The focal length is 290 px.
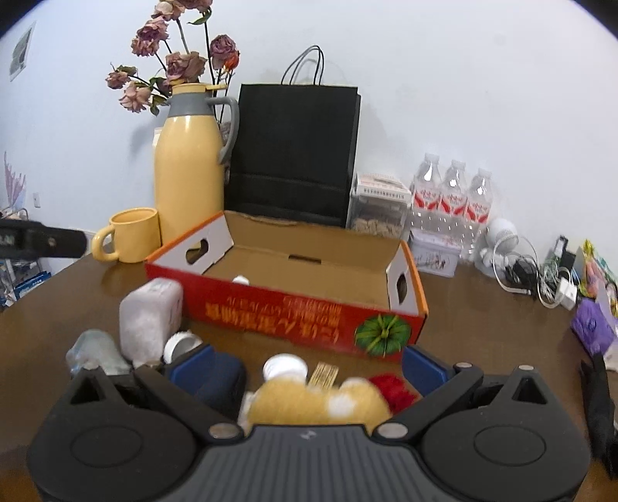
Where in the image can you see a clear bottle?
(93, 351)

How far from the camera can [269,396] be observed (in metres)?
0.185

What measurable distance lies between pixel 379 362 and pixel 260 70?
67.7cm

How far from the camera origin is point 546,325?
1.312 ft

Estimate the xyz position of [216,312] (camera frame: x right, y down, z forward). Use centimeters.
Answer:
(-10.7, 3.9, 31.8)

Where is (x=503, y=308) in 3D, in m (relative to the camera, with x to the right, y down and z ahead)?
(0.360, 0.056, 0.444)

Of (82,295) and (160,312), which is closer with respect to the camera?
(160,312)

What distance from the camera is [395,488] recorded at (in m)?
0.040

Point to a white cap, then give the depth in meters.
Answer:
[284, 367], 0.266 meters

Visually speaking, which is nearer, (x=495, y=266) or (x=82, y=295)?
(x=82, y=295)

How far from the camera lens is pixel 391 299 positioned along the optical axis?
416 millimetres

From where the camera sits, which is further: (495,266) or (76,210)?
(76,210)

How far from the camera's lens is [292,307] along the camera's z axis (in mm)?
292

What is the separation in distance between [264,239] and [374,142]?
33.3 cm

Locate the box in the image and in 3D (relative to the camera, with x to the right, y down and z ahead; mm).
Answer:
[294, 309], at (-16, 32, 294)

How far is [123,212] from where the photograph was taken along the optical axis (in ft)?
1.521

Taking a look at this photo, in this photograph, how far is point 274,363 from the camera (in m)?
0.270

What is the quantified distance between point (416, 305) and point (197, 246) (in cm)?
33.4

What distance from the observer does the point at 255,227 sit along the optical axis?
0.508 meters

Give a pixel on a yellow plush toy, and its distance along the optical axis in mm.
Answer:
(309, 402), 181 mm

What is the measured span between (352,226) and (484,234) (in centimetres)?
32.0

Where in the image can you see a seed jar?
[381,212]
